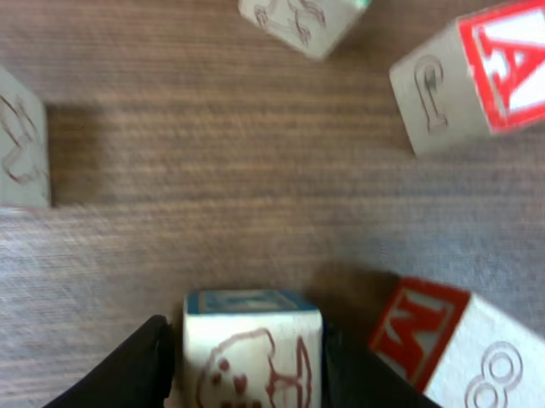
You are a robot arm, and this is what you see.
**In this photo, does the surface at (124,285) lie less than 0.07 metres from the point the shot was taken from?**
no

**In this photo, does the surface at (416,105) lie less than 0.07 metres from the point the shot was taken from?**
no

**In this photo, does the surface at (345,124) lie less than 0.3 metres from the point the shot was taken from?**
yes

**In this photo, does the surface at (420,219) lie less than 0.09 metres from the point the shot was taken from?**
no

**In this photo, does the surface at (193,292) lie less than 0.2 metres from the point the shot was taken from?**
yes

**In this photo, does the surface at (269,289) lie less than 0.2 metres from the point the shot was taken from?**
yes

